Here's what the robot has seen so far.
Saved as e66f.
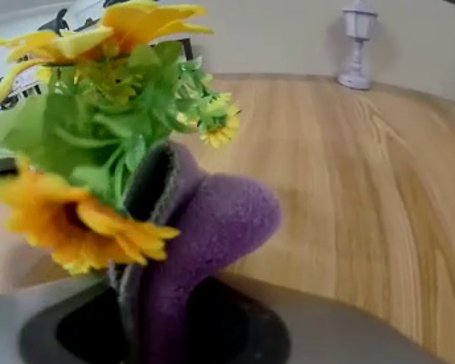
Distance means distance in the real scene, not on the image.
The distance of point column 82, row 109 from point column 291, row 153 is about 224 millimeters.
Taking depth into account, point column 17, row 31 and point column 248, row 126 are 6135 millimeters apart.
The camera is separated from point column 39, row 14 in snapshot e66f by 2425 millimeters.
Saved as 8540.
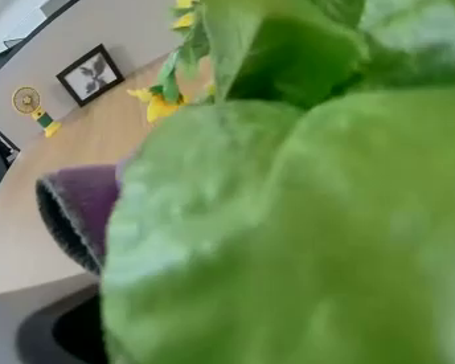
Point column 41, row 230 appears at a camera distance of 170 millimeters.
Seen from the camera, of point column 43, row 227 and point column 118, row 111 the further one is point column 118, row 111.
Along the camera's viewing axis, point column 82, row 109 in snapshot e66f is 73 millimeters out.
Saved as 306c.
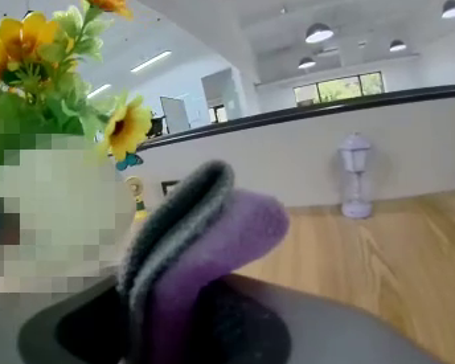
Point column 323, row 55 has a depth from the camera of 5178 millimeters.
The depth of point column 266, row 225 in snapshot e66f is 84 millimeters.
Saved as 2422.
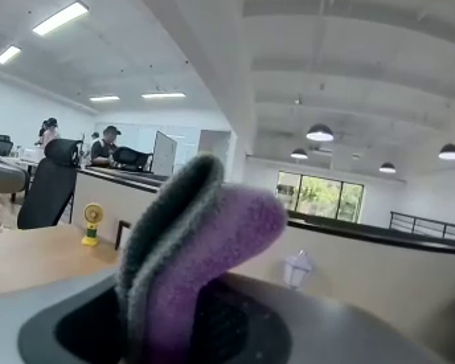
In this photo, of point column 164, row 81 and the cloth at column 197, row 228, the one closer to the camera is the cloth at column 197, row 228.
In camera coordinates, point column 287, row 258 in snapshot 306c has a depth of 391 millimeters.
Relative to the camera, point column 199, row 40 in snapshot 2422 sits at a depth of 1445 millimeters.
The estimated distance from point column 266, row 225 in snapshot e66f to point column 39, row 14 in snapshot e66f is 6576 millimeters.
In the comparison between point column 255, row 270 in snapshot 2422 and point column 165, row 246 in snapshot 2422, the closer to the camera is point column 165, row 246 in snapshot 2422.
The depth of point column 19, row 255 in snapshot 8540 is 151 millimeters.
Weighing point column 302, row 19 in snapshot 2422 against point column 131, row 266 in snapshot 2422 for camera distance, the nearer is point column 131, row 266 in snapshot 2422.
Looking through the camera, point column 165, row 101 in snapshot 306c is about 3254 millimeters away.
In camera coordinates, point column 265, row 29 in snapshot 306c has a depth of 4325 millimeters.
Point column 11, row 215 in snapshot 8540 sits 207 millimeters from the camera.
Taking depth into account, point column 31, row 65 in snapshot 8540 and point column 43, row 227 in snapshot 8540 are 472 millimeters apart.
